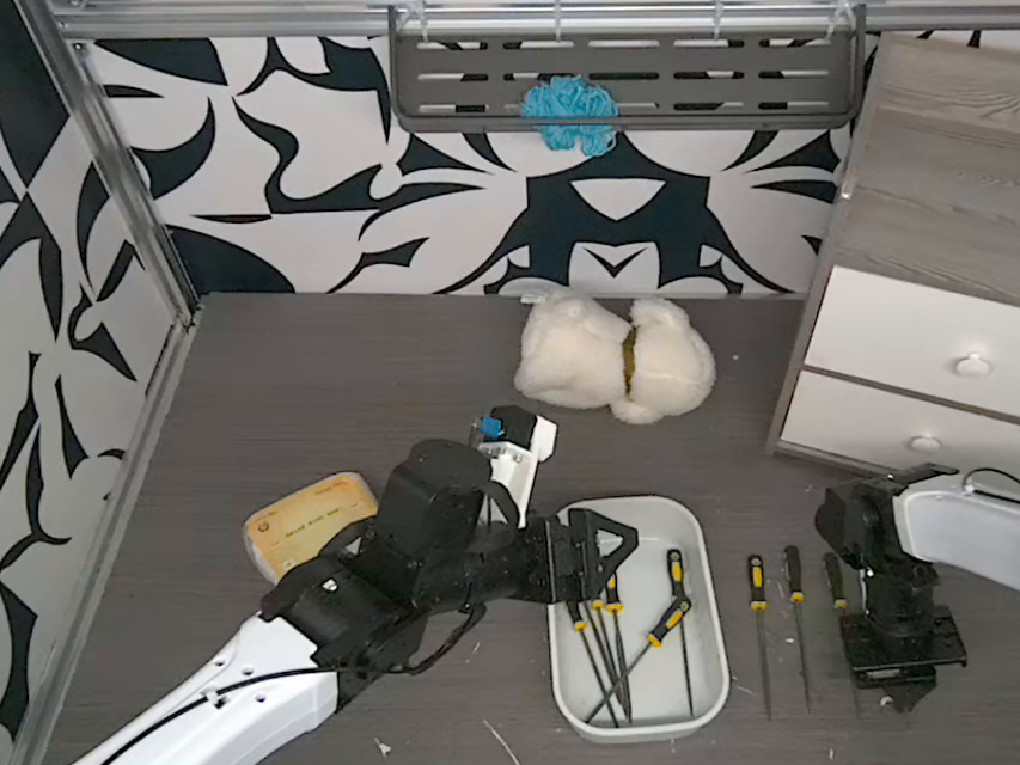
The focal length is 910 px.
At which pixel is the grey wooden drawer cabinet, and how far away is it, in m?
(1017, 261), 0.823 m
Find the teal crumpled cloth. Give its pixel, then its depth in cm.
(567, 111), 92.5 cm
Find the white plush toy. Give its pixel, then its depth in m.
(648, 365), 1.050 m
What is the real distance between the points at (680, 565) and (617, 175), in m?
0.484
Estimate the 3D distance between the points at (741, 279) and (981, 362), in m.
0.451
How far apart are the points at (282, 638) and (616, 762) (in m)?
0.434
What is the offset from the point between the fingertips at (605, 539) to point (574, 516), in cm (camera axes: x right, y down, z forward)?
-2.5, -3.0, -8.0
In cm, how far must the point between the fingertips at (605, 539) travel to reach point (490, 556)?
14.0
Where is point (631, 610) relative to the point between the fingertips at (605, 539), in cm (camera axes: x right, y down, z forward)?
3.3, 10.4, 18.7
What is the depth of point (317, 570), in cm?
58.6
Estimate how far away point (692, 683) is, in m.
0.896
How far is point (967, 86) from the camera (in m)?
0.927
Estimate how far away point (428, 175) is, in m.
1.120
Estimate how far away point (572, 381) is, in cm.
103.8
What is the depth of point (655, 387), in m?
1.051
